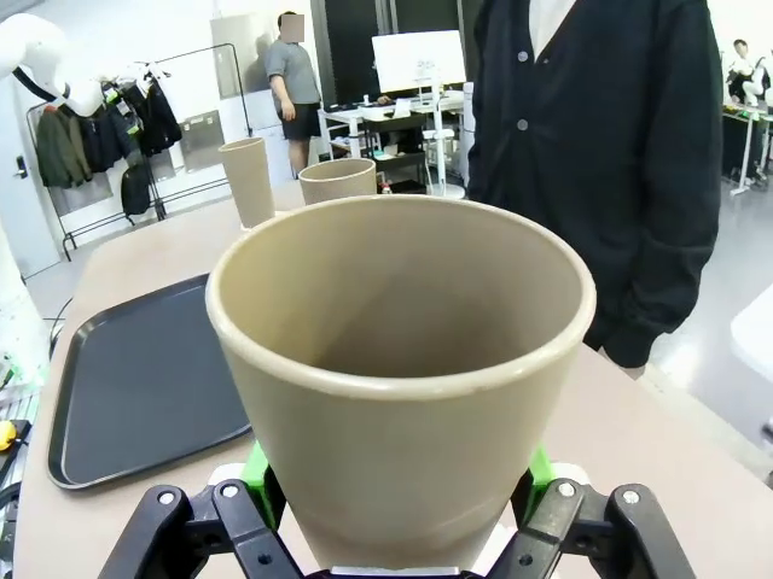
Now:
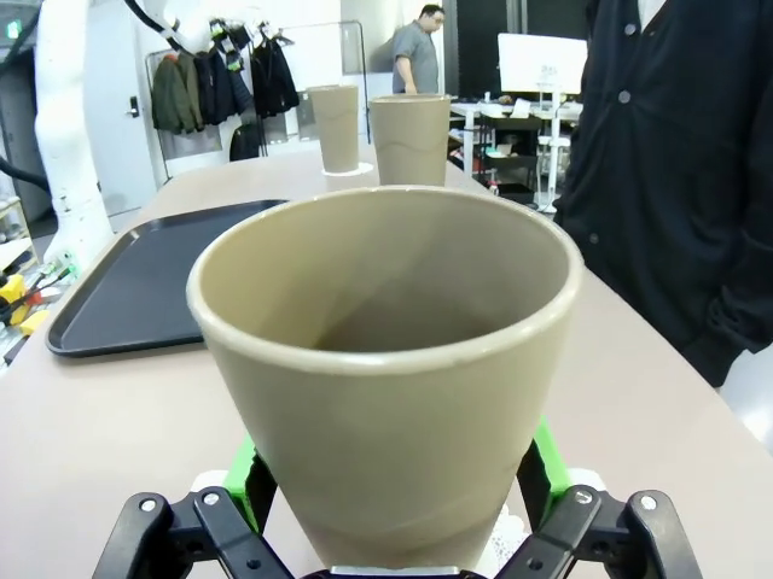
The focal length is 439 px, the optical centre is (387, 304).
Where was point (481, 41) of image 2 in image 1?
[352, 41]
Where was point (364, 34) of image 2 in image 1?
[237, 54]
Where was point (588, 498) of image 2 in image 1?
on the gripper
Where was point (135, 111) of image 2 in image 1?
[23, 171]
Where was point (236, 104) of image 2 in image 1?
[120, 147]
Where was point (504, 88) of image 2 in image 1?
[383, 90]
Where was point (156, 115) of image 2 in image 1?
[44, 172]
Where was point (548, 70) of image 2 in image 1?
[425, 64]
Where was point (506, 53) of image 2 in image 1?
[382, 56]
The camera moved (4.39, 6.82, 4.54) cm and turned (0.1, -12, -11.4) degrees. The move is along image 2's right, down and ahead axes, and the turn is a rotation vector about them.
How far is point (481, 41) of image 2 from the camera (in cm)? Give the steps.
Match in image 1: (352, 41)
Lens distortion: too large to triangulate
Depth by eye ≈ 381.5 cm
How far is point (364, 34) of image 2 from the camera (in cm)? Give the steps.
Match in image 1: (237, 54)
Lens distortion: too large to triangulate
Depth by eye ≈ 352.2 cm
